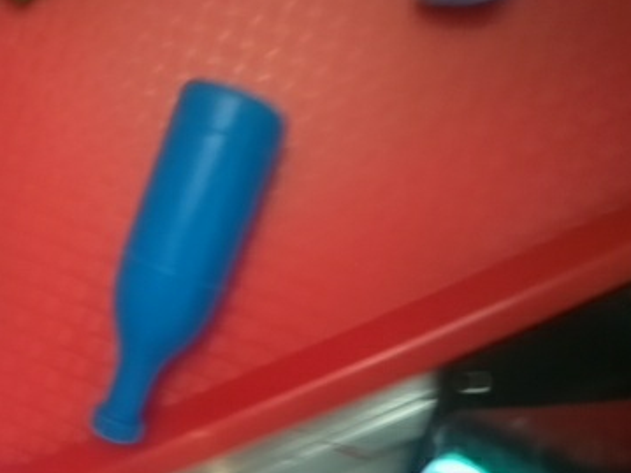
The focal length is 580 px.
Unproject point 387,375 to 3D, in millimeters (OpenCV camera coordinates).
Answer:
(23, 44, 186)

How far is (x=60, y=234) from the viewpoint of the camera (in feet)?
0.625

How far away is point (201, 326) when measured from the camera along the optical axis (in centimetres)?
17.7

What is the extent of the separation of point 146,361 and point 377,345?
7.3 centimetres

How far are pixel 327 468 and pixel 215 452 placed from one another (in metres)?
0.041

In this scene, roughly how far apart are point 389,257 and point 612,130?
0.083 metres

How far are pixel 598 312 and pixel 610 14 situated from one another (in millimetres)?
97

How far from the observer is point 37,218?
190 millimetres

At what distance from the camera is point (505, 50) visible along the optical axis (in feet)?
0.660

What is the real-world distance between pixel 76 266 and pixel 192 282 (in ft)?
0.164

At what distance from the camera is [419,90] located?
19.9 cm

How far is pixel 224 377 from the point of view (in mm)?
193

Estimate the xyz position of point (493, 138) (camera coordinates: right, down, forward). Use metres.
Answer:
(0.057, -0.032, 0.200)

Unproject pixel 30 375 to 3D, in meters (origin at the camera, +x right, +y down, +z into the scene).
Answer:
(-0.099, 0.048, 0.188)

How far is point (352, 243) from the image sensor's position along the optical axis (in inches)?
7.72

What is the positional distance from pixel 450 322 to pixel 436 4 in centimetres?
10.3

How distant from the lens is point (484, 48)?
20.1 centimetres

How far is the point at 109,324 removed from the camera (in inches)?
7.50
